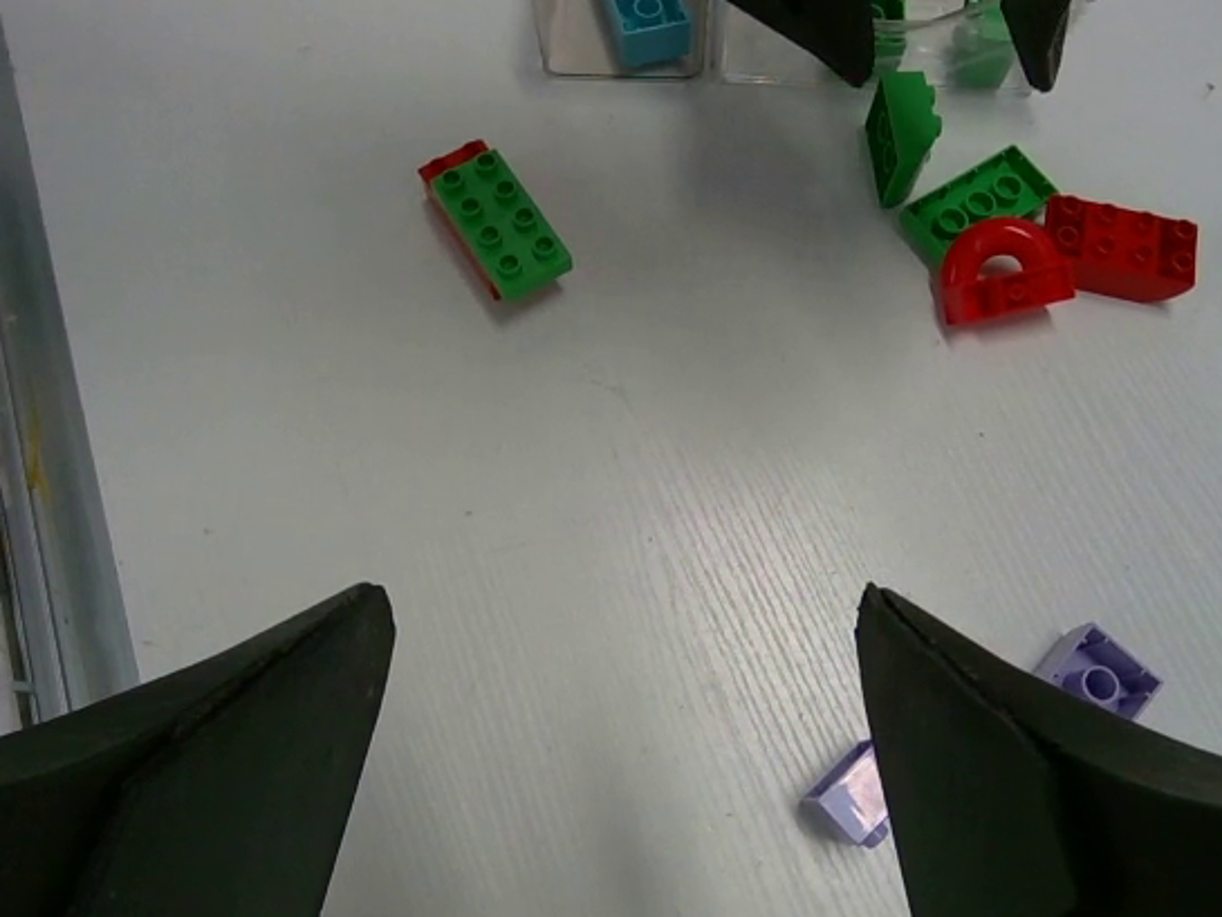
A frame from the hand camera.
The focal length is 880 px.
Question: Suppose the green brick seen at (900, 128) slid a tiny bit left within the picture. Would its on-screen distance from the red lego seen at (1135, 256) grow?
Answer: Yes

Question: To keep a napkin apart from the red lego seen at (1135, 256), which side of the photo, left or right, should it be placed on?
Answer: Left

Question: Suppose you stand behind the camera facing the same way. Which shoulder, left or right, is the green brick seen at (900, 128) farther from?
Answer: Left

